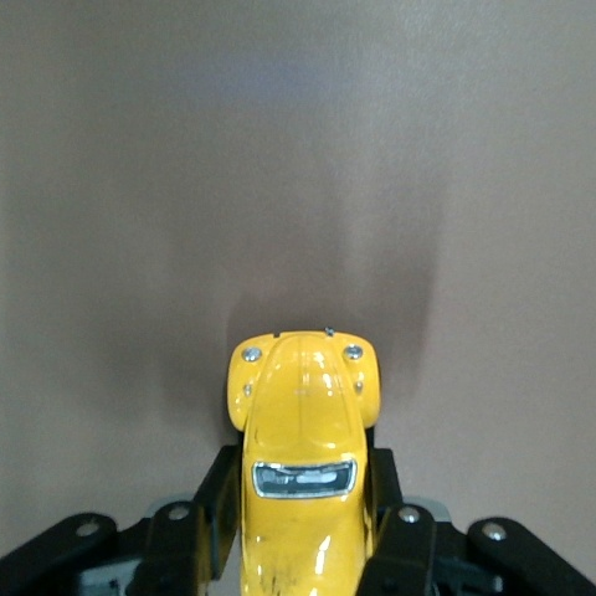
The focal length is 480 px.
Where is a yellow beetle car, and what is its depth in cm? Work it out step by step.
Position in the image: (303, 388)
Opposite edges: (242, 462), (366, 462)
Apparent span = 366 - 242 = 124 px
Real span ≈ 3.6 cm
Distance from the camera = focal length * real span / apparent span = 480 * 3.6 / 124 = 13.9 cm
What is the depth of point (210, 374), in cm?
16.0
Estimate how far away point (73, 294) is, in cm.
15.2
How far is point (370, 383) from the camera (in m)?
0.149
